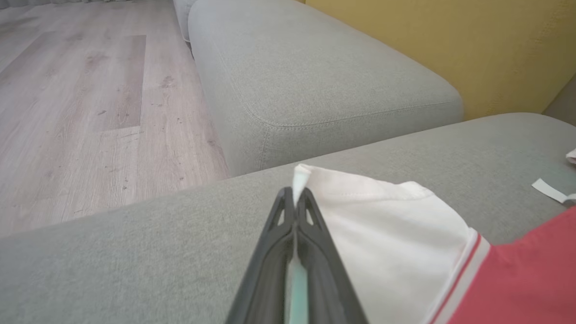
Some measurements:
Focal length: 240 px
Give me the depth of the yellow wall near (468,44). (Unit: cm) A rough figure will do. It's 59 centimeters away.
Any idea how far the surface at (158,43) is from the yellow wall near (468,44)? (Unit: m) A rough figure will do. I get 1.71 meters.
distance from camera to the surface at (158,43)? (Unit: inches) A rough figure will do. Roughly 63 inches from the viewpoint.
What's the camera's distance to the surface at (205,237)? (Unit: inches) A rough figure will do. Roughly 8 inches from the viewpoint.
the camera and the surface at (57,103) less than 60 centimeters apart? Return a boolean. False
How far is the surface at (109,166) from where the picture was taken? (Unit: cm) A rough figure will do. The camera is 76 centimeters from the surface at (109,166).
